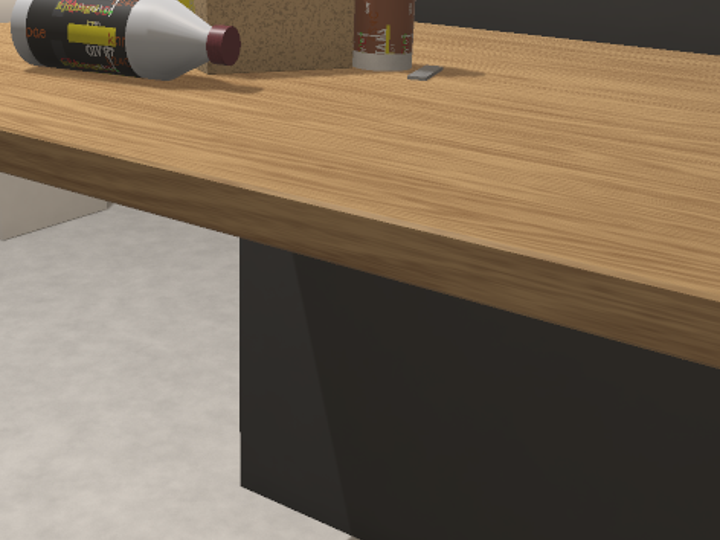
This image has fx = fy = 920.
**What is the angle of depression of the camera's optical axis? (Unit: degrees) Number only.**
21

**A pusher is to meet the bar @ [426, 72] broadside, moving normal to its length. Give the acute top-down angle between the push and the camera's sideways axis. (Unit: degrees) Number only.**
17

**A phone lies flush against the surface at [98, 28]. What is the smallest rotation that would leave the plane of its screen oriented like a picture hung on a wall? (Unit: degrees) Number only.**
15

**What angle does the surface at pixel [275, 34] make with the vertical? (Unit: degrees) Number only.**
0

